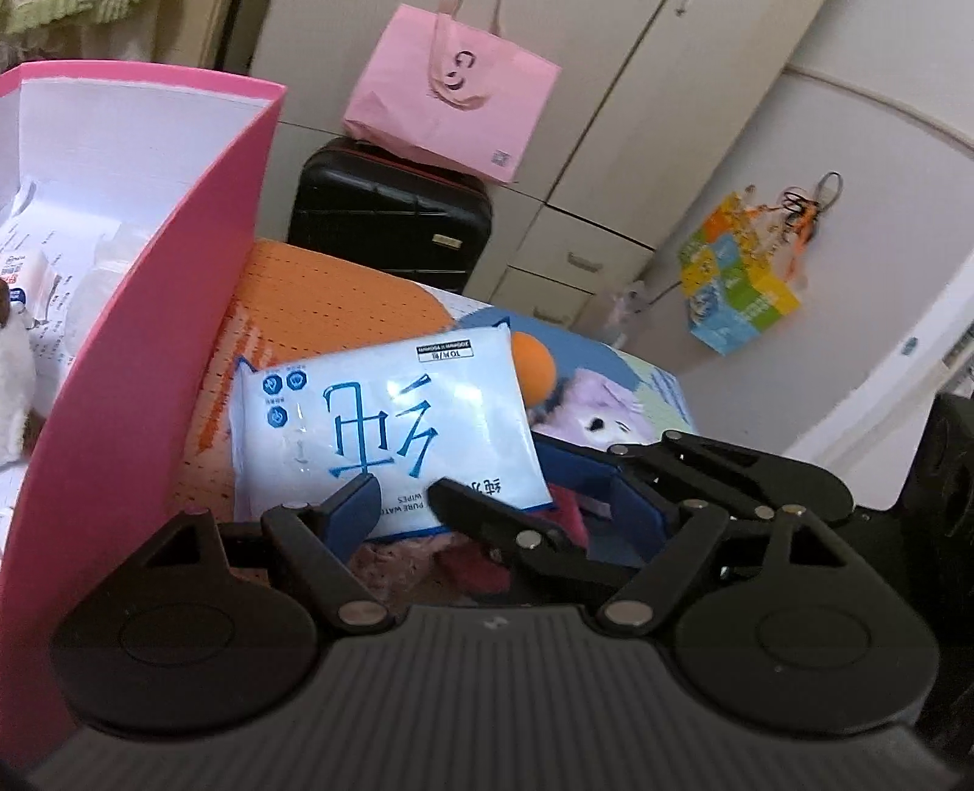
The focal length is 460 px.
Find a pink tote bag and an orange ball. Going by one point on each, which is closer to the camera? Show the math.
Pink tote bag: pixel (444, 92), depth ≈ 65.6 cm
Orange ball: pixel (536, 369), depth ≈ 24.8 cm
Compare the depths: 24.8 < 65.6
Answer: orange ball
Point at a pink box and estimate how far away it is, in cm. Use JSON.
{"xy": [160, 149], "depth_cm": 18.1}
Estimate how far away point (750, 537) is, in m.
0.082
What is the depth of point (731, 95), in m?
0.781
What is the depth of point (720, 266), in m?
0.743
